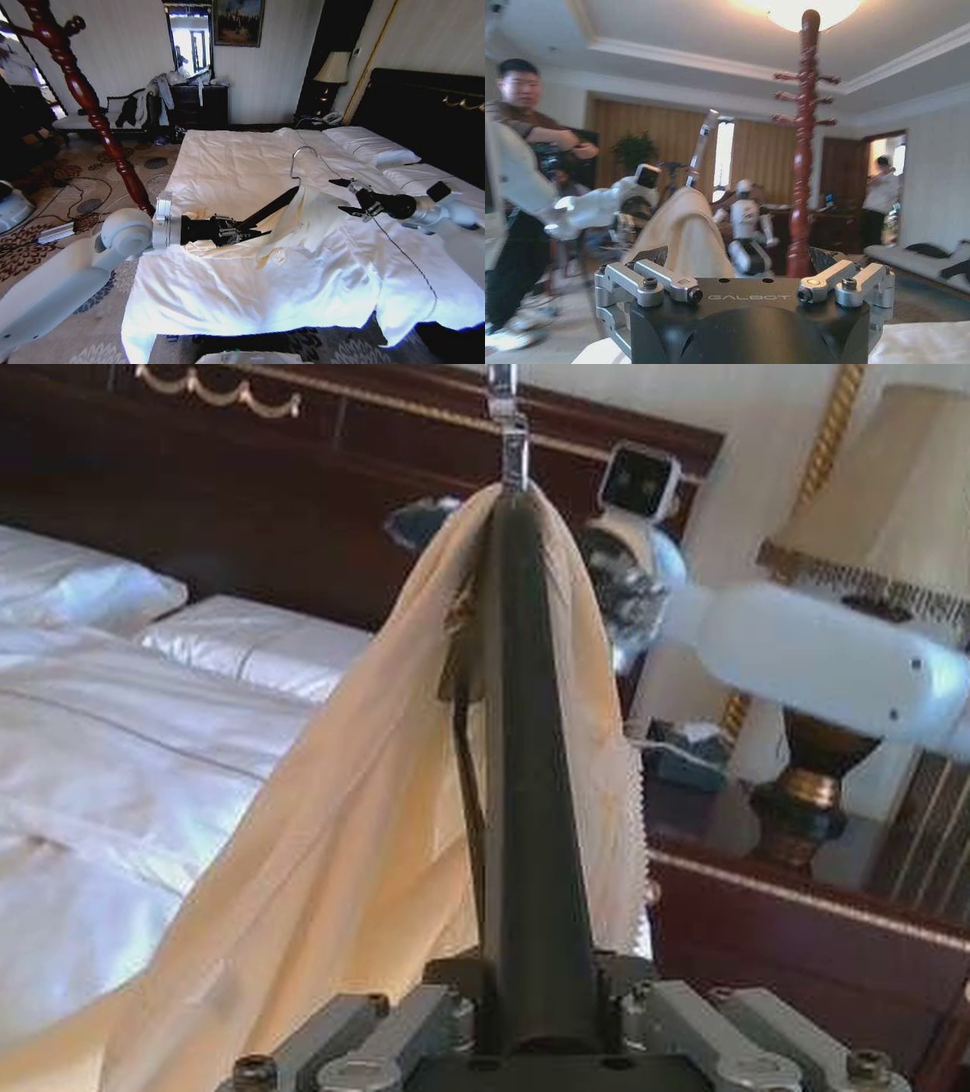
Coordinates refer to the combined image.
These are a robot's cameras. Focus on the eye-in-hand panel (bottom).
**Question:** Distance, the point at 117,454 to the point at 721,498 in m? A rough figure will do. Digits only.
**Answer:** 1.2

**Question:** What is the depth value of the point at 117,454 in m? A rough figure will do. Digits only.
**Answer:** 1.9

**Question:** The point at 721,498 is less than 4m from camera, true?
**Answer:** yes

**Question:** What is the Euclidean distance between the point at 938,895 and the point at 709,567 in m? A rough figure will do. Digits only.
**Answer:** 0.7

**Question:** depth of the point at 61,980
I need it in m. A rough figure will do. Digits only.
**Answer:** 0.7

